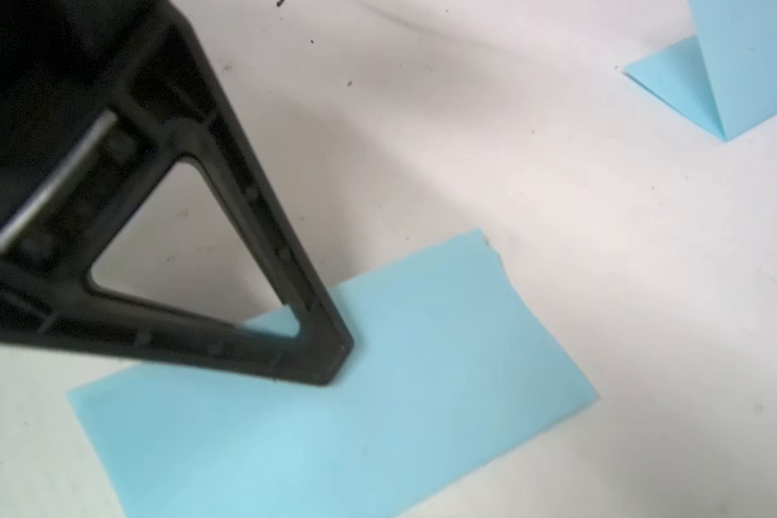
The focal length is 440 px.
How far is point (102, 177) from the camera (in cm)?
7.6
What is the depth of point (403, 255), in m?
0.15
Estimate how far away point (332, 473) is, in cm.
11.2
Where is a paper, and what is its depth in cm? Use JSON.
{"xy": [253, 471], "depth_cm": 11.3}
